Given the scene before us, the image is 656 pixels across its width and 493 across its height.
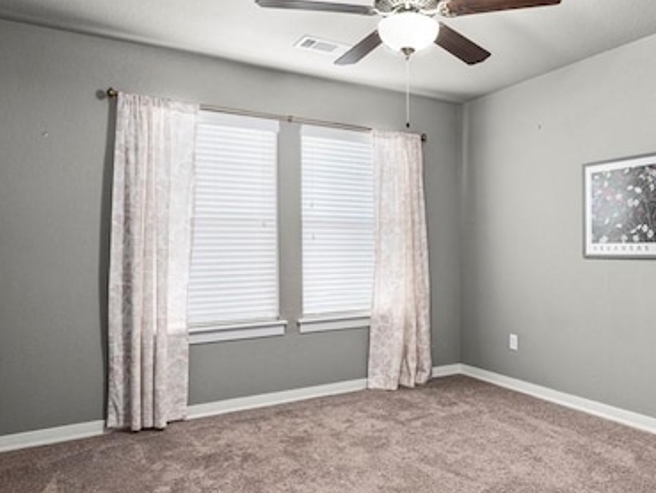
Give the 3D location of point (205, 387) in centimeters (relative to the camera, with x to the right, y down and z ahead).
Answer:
(-84, 98, 408)

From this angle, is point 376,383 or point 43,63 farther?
point 376,383

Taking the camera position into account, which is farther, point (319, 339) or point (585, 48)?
point (319, 339)

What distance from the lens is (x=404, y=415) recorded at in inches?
153

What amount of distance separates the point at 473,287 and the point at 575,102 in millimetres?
1822

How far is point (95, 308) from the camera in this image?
3786 mm

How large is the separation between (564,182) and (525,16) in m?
1.34

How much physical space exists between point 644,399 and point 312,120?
122 inches

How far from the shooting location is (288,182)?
14.4 ft

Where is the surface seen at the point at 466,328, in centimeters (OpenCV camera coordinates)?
(128, 75, 507)

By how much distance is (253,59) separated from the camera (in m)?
4.14

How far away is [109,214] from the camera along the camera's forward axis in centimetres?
383

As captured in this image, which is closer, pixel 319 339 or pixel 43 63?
pixel 43 63

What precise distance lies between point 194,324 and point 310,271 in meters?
0.96

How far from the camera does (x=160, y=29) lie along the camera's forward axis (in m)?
3.62

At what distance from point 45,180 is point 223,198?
110cm

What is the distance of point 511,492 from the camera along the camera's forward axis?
2.62 meters

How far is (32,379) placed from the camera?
11.9 ft

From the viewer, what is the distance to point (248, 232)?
4254 mm

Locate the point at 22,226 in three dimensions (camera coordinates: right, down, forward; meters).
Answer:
(-1.82, -0.12, 3.62)

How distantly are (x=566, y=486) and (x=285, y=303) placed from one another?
240cm
